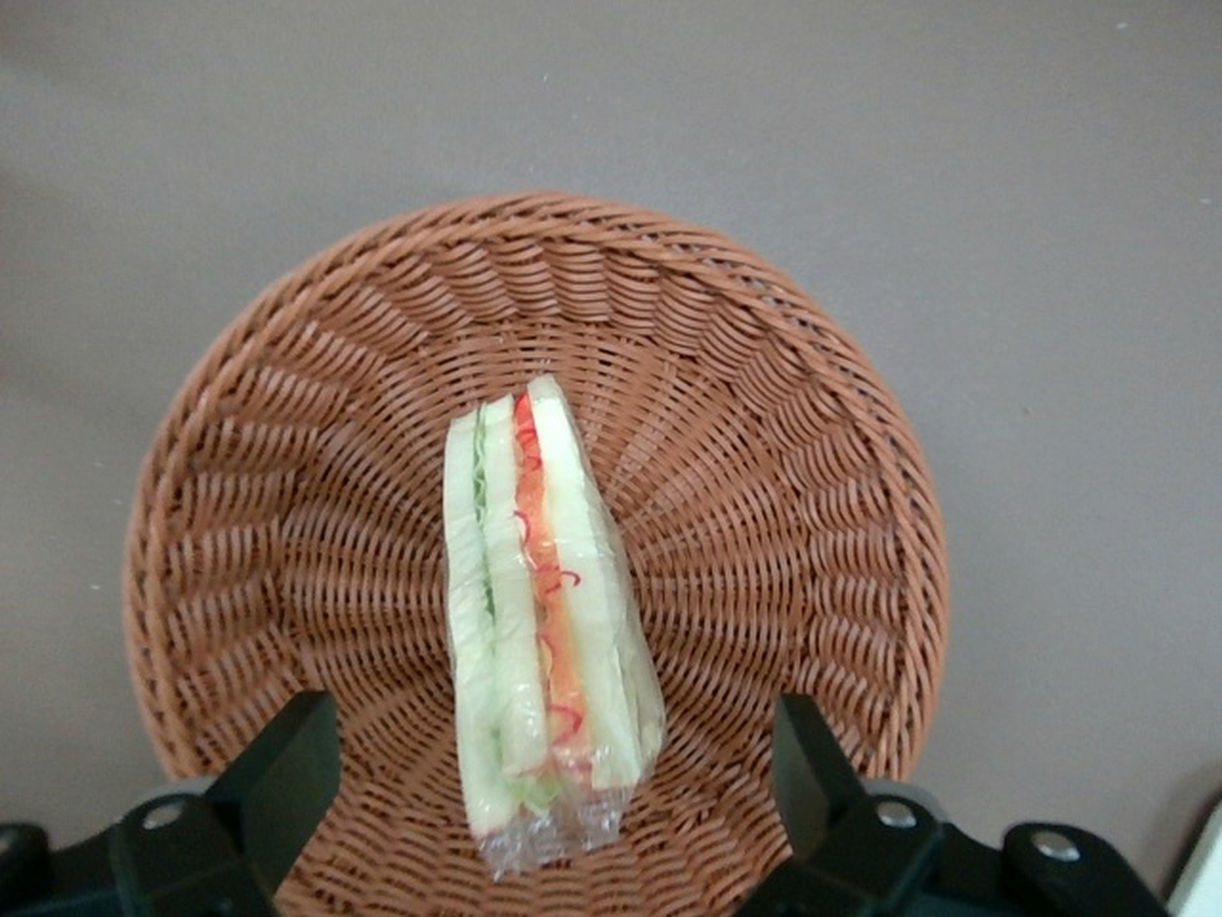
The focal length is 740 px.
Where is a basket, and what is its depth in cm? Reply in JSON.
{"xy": [287, 478], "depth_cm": 29.7}
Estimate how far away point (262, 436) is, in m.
0.276
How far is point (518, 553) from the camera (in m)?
0.218
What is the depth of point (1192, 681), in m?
0.325
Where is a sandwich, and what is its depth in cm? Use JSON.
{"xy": [545, 593], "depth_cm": 21.2}
